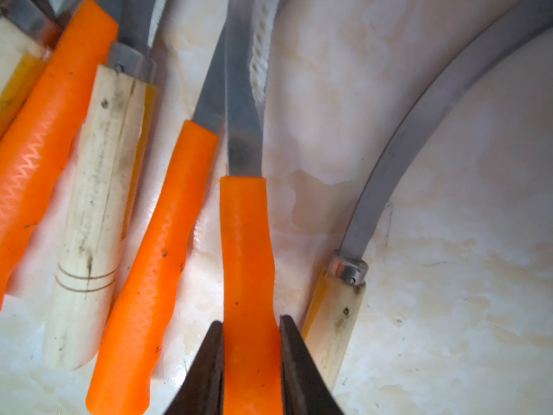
From the lens, the spot at pixel (434, 44) is about 10.2 centimetres away.
Between the spot at pixel (458, 267) and the spot at pixel (15, 216), the lens is nearest to the spot at pixel (15, 216).
The spot at pixel (514, 289) lies at roughly 14.0 centimetres from the camera.
The spot at pixel (15, 216) and the spot at pixel (514, 289) sit about 24.7 centimetres from each other.
Of the spot at pixel (178, 311) and the spot at pixel (225, 400), the lower depth value goes to the spot at pixel (225, 400).
